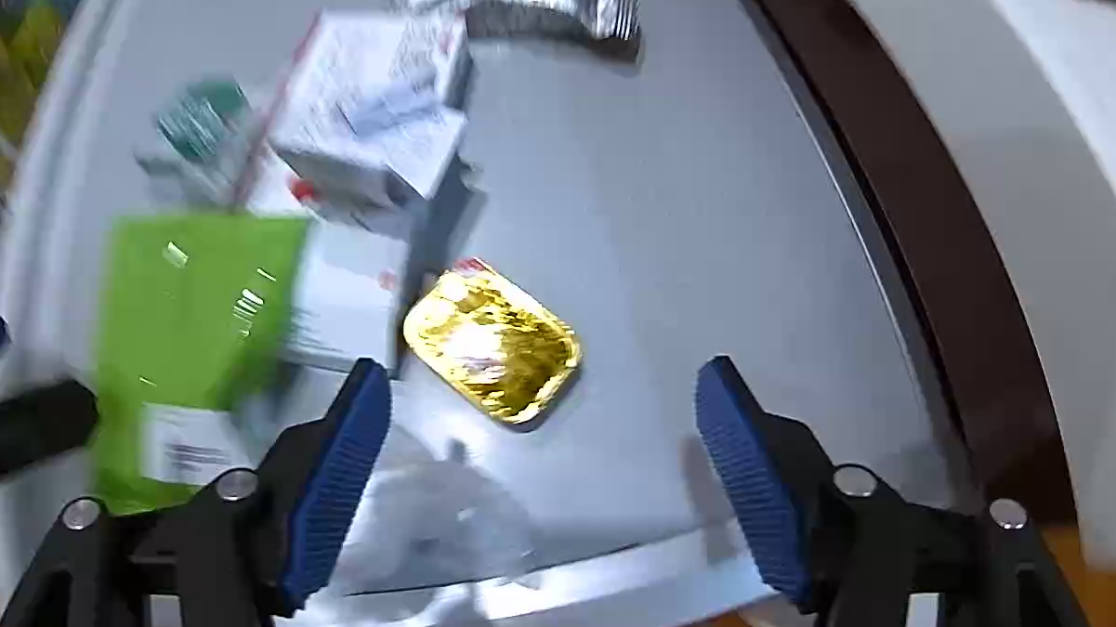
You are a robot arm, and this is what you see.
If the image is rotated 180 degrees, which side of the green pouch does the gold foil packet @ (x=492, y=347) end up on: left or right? Left.
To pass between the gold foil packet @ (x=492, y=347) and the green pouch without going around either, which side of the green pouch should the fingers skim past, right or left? Right.
